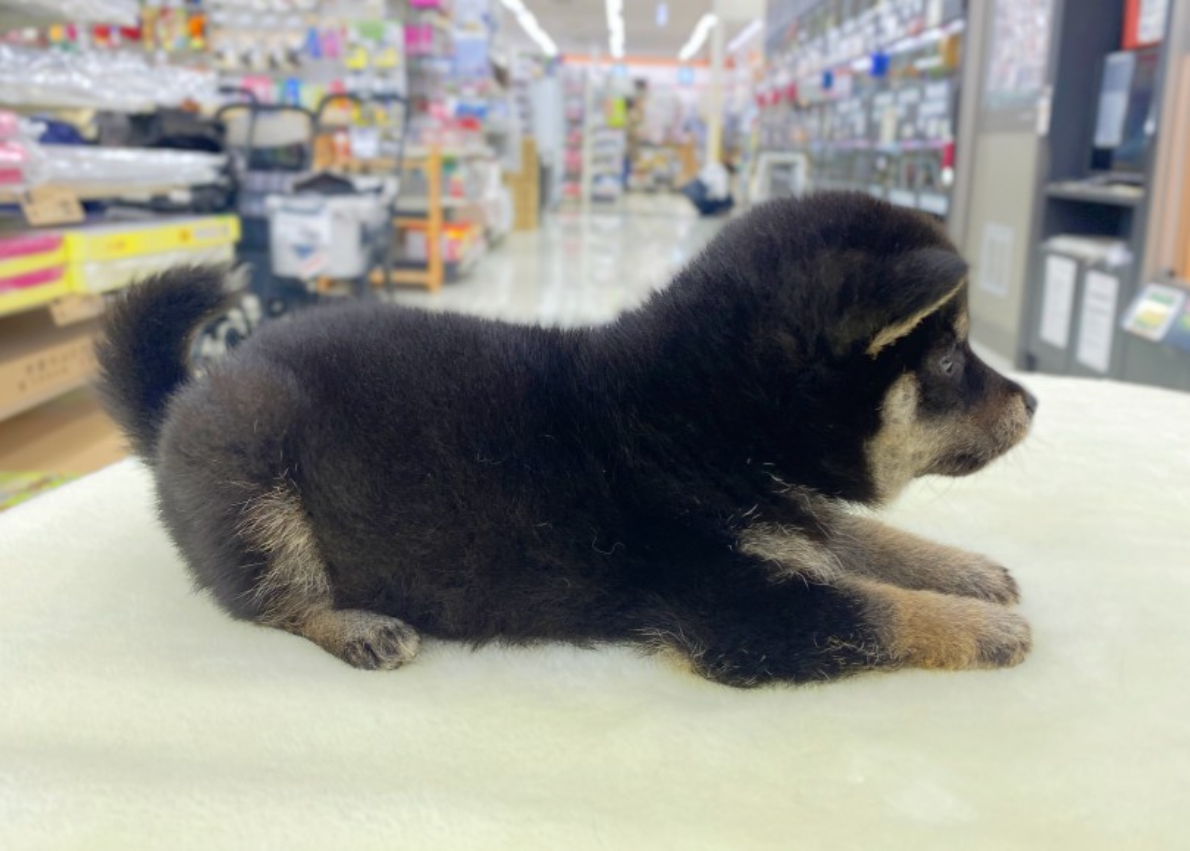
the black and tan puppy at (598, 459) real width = 11.5 cm
